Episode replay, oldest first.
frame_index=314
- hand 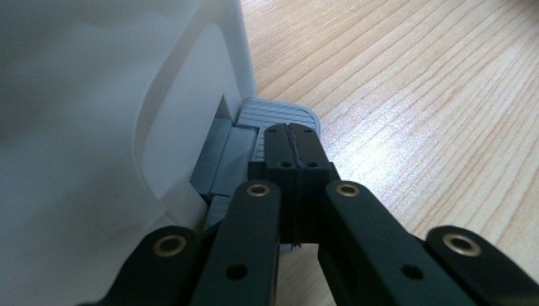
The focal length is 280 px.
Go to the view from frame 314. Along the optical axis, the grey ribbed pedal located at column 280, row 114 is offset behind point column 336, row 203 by 5.7 cm.
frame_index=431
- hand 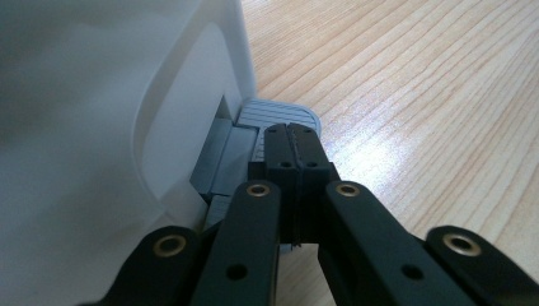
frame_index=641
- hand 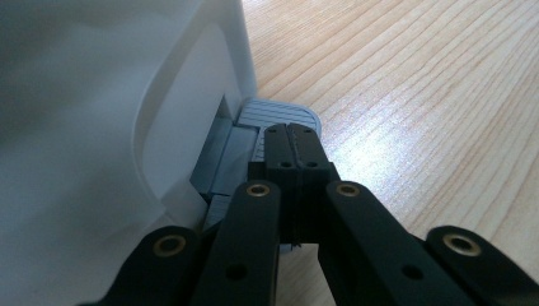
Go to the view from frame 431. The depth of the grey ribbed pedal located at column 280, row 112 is 12.7 cm.
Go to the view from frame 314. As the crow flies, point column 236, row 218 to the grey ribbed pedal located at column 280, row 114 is 7.1 cm.
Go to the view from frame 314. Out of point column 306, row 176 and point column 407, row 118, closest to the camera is point column 306, row 176.
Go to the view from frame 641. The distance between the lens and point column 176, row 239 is 6.1 cm.
